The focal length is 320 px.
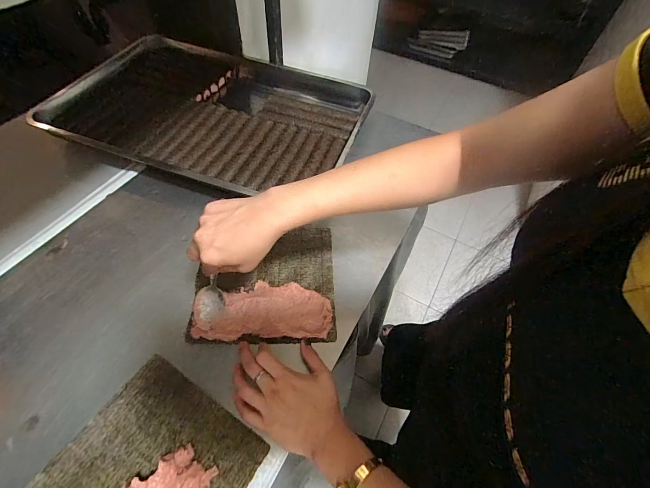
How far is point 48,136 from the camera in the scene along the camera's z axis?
1.917 feet

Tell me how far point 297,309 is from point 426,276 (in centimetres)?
108.6

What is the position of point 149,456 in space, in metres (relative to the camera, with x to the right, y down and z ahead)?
(-0.192, 0.234, 0.355)

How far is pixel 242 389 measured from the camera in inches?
15.00

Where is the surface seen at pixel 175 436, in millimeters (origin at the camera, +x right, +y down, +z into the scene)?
(-171, 219, 369)

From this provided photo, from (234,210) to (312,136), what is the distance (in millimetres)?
365

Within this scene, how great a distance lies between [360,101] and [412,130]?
0.134m

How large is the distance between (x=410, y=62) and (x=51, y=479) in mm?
2807

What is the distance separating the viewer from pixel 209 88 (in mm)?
745

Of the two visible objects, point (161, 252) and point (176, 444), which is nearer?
point (176, 444)

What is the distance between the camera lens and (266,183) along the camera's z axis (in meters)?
0.561

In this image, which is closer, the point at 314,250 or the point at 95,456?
the point at 95,456

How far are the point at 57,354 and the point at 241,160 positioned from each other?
1.303ft

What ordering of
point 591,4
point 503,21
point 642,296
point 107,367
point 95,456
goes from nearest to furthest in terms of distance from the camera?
point 642,296
point 95,456
point 107,367
point 591,4
point 503,21

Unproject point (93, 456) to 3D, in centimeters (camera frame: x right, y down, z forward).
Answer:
(-25.3, 23.2, 35.3)

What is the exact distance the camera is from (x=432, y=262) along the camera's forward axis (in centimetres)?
146.4

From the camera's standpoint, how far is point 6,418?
1.222ft

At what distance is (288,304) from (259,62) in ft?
1.940

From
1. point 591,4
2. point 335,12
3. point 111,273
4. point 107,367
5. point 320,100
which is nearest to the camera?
point 107,367

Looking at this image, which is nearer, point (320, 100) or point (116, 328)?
point (116, 328)

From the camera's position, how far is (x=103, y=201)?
0.559 metres

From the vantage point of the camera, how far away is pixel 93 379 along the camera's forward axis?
0.400 m

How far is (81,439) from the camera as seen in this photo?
35.9 centimetres
